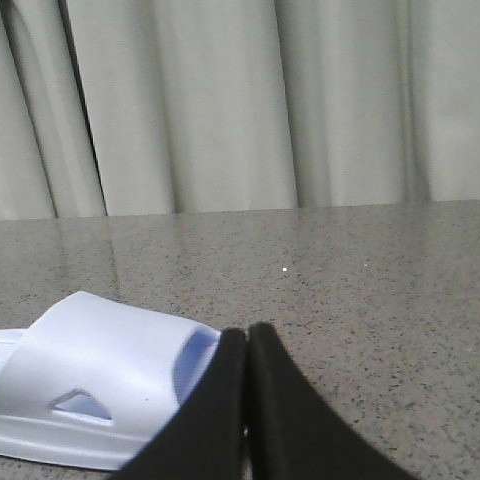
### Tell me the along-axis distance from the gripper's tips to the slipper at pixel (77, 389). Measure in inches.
3.7 inches.

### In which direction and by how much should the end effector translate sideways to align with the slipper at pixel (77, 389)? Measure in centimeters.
Left by 8.0 centimeters.

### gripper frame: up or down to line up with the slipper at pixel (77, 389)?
Down.

